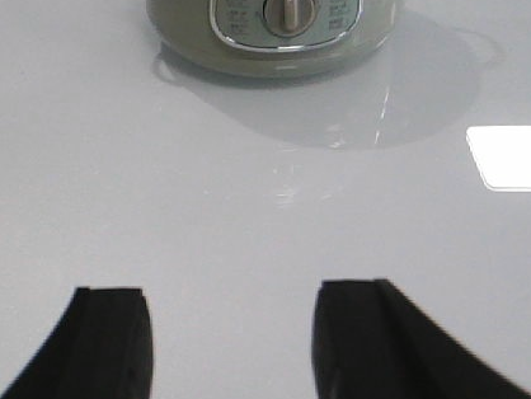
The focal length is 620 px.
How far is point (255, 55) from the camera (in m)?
0.52
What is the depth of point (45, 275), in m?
0.41
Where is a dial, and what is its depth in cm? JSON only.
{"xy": [289, 12], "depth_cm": 48.3}
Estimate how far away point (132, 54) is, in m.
0.61
